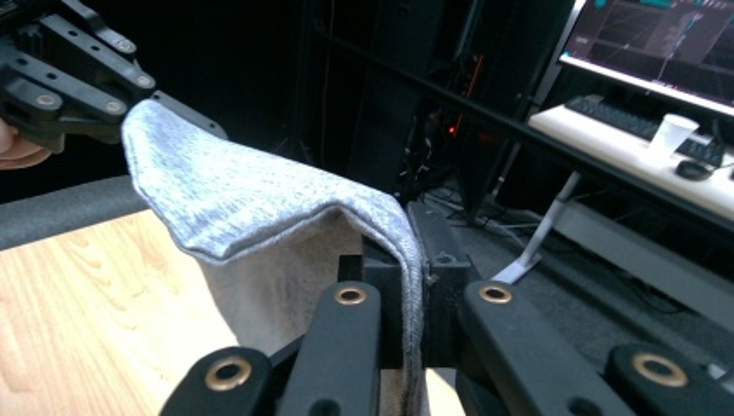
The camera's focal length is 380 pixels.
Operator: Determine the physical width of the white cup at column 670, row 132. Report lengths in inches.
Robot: 3.1
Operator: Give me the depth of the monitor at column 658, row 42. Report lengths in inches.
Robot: 43.2
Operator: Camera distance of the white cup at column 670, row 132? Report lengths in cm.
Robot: 96.0
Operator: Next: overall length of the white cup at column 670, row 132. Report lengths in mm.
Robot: 120
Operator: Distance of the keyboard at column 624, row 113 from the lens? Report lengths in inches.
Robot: 46.1
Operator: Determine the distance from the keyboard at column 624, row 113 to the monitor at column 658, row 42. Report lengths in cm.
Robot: 21.0
